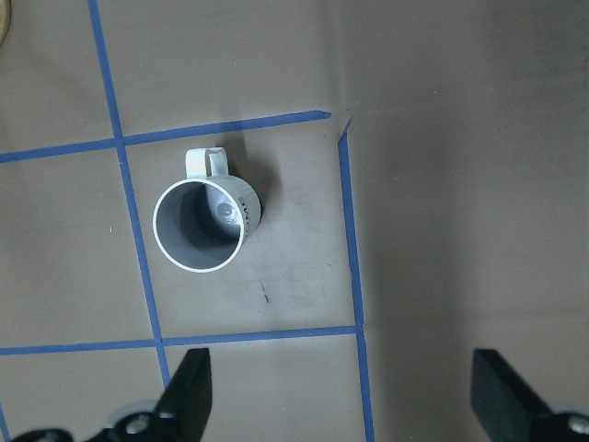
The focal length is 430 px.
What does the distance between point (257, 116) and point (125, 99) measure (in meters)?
0.141

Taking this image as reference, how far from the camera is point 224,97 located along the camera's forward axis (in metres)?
0.440

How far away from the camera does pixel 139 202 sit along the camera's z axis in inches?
18.68

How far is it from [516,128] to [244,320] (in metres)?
0.350

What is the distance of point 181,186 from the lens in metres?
0.380

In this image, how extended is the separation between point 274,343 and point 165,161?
23.7 centimetres

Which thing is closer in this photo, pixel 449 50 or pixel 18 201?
pixel 449 50

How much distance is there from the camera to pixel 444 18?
15.90 inches

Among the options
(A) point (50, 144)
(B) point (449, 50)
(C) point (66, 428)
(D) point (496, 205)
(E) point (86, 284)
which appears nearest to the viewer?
(B) point (449, 50)

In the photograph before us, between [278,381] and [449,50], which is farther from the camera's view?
[278,381]

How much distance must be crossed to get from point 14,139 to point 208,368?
18.23 inches

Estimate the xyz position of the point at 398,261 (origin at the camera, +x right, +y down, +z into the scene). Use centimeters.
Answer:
(10.3, 4.4, 45.8)

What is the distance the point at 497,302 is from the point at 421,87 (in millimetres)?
239

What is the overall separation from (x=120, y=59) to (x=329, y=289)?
32.6cm

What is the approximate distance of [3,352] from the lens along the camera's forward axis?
1.743ft

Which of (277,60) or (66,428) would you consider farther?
(66,428)

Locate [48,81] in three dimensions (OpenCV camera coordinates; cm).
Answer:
(-26.9, -14.7, 45.4)

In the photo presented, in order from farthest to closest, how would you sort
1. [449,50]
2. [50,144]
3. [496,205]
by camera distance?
[50,144], [496,205], [449,50]

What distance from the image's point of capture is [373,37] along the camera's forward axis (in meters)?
0.414

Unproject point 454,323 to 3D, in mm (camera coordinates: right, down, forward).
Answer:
(165, 112, 467)

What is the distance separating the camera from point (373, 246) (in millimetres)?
457

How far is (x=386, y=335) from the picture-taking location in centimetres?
47.7

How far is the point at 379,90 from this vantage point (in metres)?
0.424
